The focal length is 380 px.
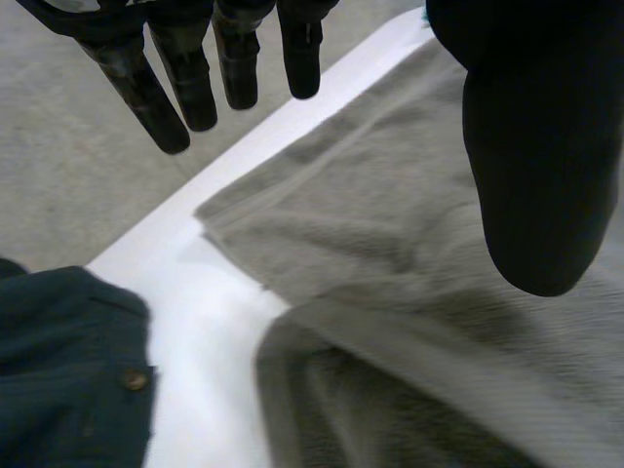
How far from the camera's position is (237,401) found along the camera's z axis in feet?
0.843

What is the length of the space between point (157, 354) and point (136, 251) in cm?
21.4

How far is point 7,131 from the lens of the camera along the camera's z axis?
560 millimetres

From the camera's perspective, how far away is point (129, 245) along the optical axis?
0.521 m

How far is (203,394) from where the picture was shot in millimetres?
273

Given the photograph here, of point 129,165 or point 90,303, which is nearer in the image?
point 90,303

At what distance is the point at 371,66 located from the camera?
67.0 cm

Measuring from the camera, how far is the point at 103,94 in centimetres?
58.3

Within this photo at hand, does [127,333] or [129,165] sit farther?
[129,165]

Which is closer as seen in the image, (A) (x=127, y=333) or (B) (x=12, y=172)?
(A) (x=127, y=333)

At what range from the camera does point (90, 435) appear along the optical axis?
0.249 meters

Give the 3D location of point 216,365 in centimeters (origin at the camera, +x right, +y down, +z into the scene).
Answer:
(-7.3, 9.7, 28.9)

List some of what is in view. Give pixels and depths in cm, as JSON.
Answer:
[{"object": "button", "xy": [135, 378], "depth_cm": 29.7}]

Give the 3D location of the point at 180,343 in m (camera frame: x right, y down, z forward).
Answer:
(-0.112, 0.091, 0.324)

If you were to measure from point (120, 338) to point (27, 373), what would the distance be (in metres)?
0.071

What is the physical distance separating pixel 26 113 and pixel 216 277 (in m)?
0.438

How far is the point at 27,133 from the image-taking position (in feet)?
1.871

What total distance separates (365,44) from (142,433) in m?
0.817
